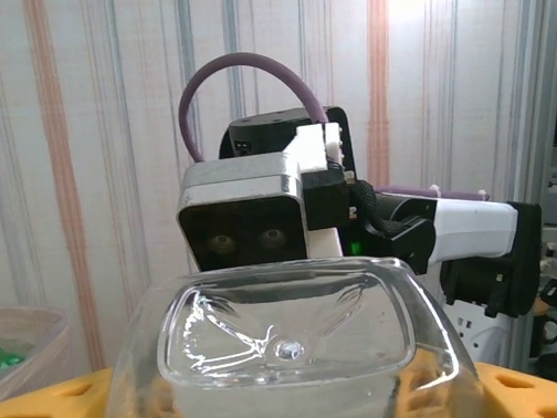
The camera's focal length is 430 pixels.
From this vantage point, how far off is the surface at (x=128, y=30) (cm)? 67.3 cm.
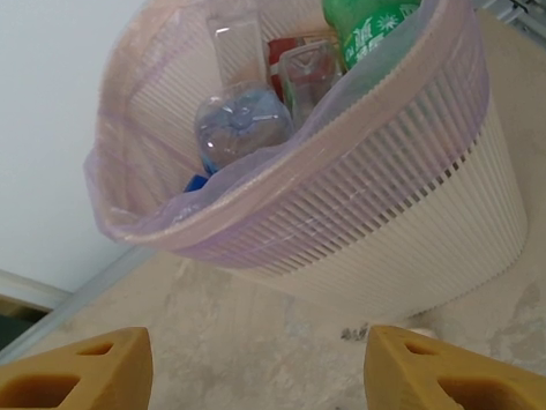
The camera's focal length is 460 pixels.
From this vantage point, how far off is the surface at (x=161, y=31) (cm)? 38.1 cm.
